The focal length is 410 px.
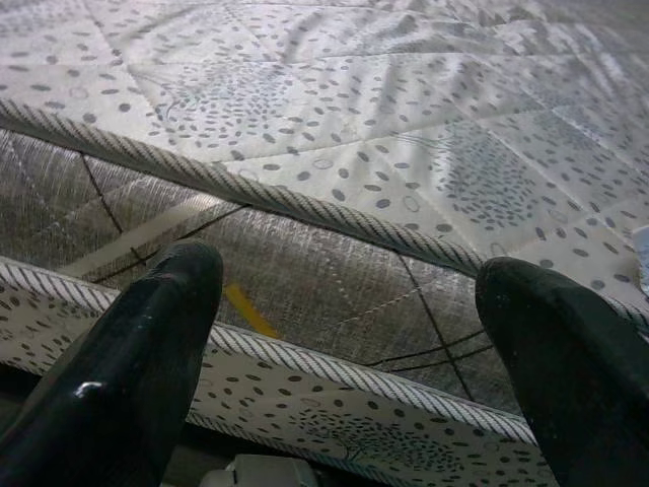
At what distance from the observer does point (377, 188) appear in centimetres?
21.9

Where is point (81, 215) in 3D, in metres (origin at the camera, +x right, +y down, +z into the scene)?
(-0.113, -0.015, 0.189)

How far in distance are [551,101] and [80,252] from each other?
1.239ft

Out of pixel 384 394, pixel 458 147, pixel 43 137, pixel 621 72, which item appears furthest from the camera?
pixel 621 72

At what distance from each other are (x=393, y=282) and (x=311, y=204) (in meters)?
0.052

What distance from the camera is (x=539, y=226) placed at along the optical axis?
23.2cm

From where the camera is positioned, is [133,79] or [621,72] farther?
[621,72]

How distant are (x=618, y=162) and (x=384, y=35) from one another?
0.220 m

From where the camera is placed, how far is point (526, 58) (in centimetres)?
43.3

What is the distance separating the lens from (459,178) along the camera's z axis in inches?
9.61

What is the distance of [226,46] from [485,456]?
313 mm

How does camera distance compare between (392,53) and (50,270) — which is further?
(392,53)

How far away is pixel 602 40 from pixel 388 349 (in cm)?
61.9

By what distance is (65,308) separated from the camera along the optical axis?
21.4 centimetres

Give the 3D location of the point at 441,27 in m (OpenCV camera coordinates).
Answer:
(0.118, -0.228, 0.428)

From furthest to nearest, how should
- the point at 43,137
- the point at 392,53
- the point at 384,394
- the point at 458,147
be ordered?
the point at 392,53 → the point at 458,147 → the point at 384,394 → the point at 43,137

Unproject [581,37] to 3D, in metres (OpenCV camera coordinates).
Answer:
(0.343, -0.286, 0.559)

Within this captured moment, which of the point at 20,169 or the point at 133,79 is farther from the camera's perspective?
the point at 133,79

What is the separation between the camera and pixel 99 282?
203 mm

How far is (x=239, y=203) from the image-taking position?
190 mm

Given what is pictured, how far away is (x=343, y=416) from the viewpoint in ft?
0.813

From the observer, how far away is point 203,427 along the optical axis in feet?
1.075

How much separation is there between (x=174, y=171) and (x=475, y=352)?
0.535 ft
